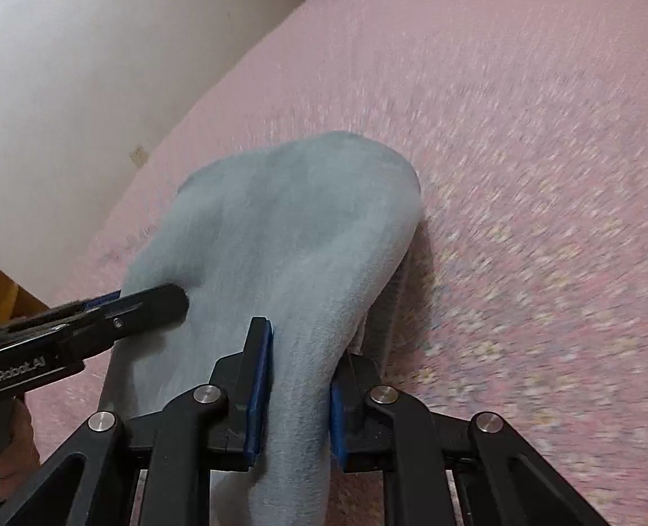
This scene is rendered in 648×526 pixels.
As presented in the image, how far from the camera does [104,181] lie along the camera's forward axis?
1348 mm

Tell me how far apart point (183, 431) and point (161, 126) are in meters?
1.85

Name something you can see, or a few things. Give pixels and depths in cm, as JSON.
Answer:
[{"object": "white wall", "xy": [44, 30], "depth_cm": 87.9}]

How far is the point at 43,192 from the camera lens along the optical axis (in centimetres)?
109.2

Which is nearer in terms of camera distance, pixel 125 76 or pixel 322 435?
pixel 322 435

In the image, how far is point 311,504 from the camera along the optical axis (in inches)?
3.33

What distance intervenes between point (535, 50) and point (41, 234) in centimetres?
166.5

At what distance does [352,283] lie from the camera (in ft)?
0.37

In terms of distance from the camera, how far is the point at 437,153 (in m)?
0.26

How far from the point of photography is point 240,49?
190.9cm

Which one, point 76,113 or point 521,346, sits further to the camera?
point 76,113

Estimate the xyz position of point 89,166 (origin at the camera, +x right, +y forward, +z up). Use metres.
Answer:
(-1.058, 1.268, 0.426)

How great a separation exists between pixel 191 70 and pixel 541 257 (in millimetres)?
2013

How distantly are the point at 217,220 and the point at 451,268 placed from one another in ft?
0.43

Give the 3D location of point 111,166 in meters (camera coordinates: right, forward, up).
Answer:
(-0.993, 1.363, 0.446)

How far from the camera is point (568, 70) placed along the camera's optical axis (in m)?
0.24

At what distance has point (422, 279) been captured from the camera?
19.5cm

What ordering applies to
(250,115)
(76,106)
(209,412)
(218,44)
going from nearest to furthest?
(209,412), (250,115), (76,106), (218,44)
